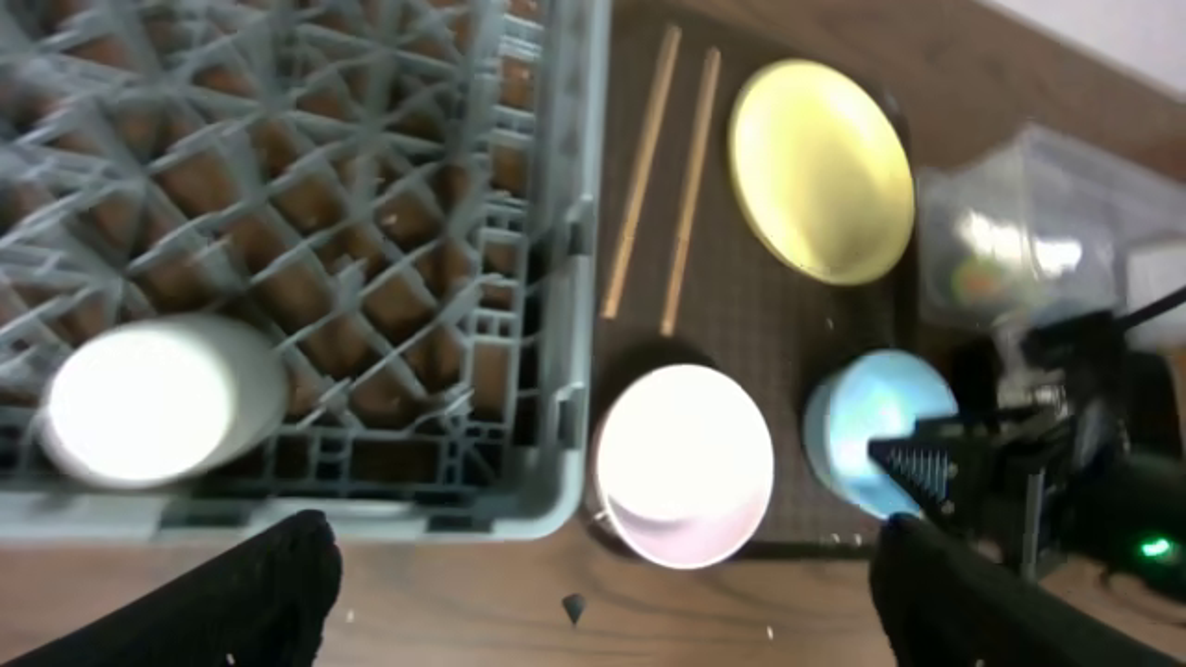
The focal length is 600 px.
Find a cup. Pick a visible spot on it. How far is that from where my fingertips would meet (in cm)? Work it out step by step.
Where the fingertips would meet: pixel (591, 547), depth ≈ 9.5 cm
Cup: pixel (151, 401), depth ≈ 21.5 cm
Ahead = object depth − fingertip depth = 21.5 − 9.5 = 12.0 cm
Right of the fingertips ≈ -16.0 cm
Down from the fingertips ≈ -1.0 cm
Straight-line distance = √(ahead² + right² + down²) = √(12.0² + (-16.0)² + (-1.0)²) = 20.0 cm
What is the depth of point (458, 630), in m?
0.342
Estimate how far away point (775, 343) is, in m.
0.457
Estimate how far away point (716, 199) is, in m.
0.455
